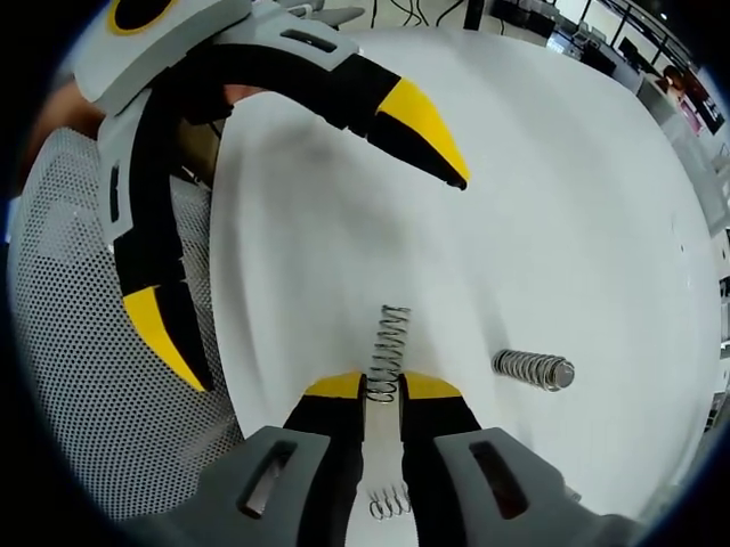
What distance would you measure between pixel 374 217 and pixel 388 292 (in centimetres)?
4.8

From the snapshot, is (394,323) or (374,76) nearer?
(374,76)

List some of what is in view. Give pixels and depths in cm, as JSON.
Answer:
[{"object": "pin", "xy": [532, 368], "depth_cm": 8.3}, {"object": "bare spring", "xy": [391, 337], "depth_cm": 12.9}]

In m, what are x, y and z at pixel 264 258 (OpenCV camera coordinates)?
(-0.071, -0.008, 0.145)

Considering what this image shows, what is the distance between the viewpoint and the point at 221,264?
0.145 m

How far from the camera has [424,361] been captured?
125mm

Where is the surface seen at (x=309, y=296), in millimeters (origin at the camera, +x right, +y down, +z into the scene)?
(-38, 16, 137)

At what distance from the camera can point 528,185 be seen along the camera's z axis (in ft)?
0.503

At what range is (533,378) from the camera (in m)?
0.080

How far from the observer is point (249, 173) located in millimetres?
164

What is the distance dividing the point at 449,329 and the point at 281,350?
3.87 inches

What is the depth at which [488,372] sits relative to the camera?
0.121m

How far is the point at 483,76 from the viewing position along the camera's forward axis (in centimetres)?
19.7

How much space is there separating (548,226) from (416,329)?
0.125 meters

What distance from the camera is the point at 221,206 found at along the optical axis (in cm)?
15.8

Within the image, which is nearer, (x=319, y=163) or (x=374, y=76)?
(x=374, y=76)

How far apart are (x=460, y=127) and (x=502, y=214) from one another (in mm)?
88
